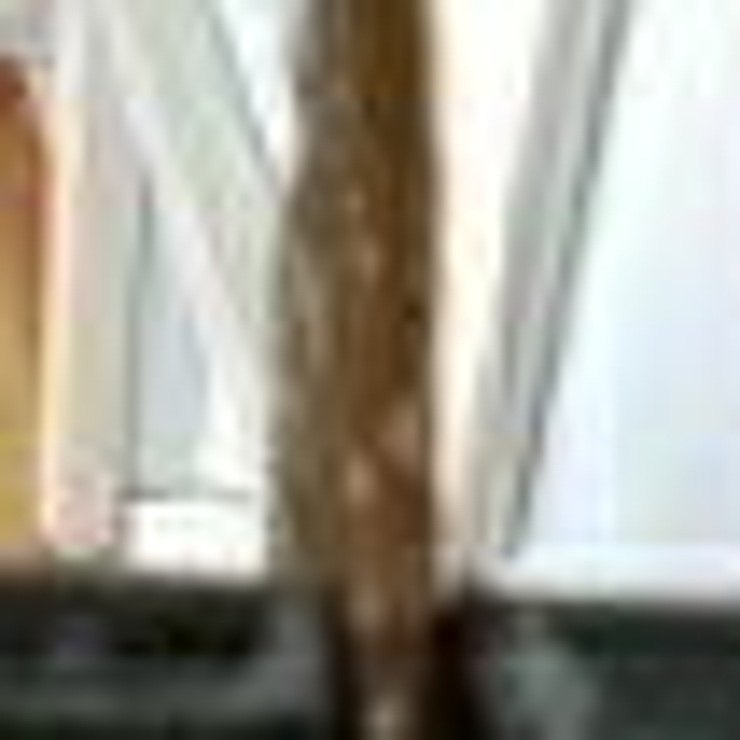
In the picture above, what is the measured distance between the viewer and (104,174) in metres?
0.270

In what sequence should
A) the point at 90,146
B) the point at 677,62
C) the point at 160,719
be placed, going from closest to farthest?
the point at 160,719
the point at 677,62
the point at 90,146

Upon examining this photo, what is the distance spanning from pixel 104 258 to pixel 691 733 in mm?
224

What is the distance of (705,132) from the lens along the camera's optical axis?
0.585 ft

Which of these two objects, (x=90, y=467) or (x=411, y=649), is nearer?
(x=411, y=649)

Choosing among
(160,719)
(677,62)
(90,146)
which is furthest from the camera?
(90,146)

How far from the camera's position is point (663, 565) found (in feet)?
0.609

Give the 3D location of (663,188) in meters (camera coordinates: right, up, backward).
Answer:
(0.025, 0.016, -0.185)

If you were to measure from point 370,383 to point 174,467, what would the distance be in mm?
227

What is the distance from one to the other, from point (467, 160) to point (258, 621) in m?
0.142

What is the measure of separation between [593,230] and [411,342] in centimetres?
12.7

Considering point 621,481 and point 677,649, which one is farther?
point 621,481

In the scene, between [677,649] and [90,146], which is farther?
[90,146]

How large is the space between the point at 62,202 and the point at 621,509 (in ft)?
0.354

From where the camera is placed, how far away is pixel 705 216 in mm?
179

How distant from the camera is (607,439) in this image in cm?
19.4

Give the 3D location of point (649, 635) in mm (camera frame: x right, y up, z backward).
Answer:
(8, -8, -64)

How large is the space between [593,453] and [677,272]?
0.073ft

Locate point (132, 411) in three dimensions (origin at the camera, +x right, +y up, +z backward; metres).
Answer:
(-0.033, -0.006, -0.292)

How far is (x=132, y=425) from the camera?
29.3cm

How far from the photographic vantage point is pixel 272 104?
24.3cm

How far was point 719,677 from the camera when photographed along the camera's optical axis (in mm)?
62

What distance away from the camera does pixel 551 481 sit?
20.8 cm
